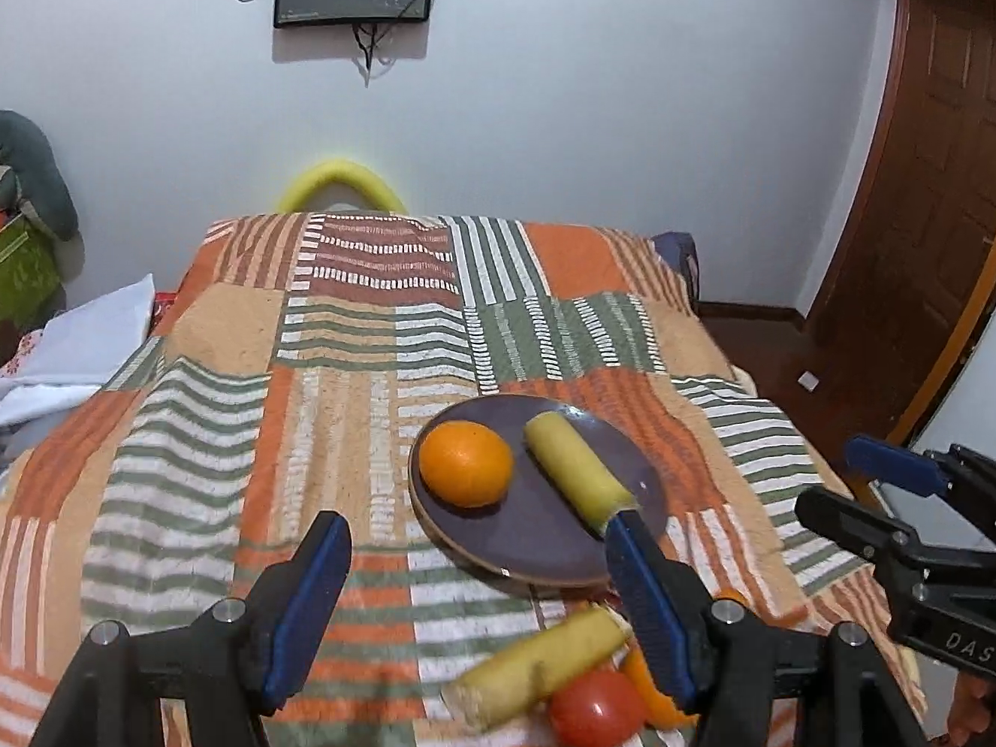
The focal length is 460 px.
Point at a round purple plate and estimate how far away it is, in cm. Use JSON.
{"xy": [531, 537], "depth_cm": 29.9}
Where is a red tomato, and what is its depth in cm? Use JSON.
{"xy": [598, 710], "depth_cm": 18.3}
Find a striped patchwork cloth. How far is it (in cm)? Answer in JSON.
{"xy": [310, 344], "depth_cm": 42.4}
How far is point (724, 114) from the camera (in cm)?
121.0
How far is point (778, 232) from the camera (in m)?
1.60
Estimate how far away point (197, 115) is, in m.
0.91
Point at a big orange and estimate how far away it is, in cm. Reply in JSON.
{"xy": [464, 462], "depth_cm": 28.9}
